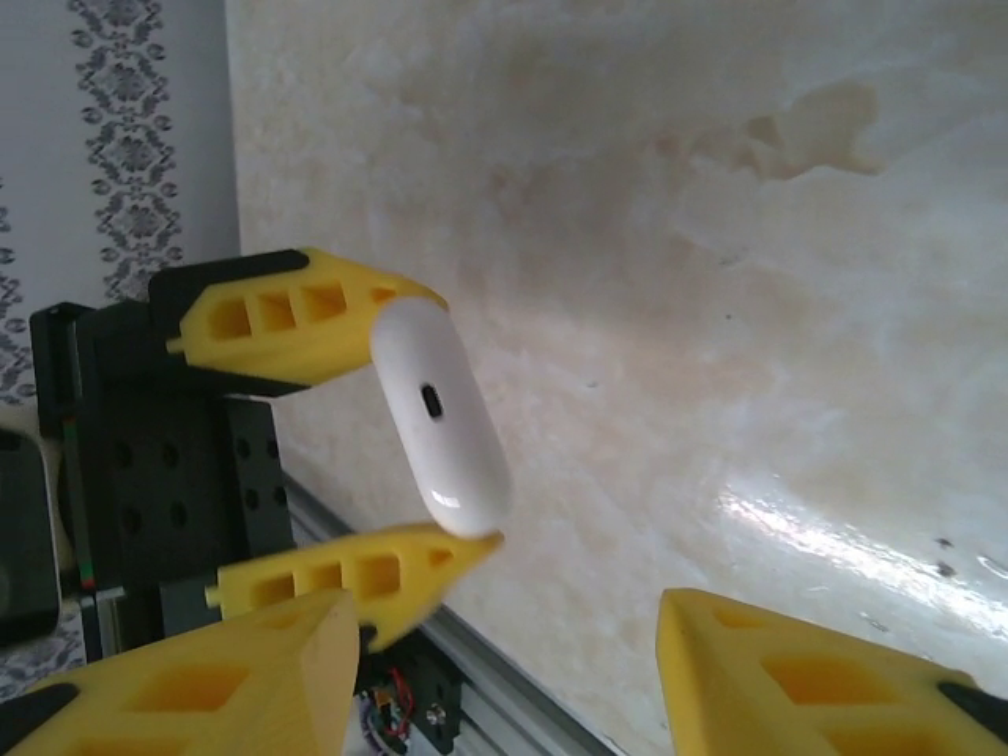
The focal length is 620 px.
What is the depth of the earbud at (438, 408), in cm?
14.1
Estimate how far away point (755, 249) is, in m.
0.21
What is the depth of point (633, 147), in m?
0.24
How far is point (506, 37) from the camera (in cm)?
28.3
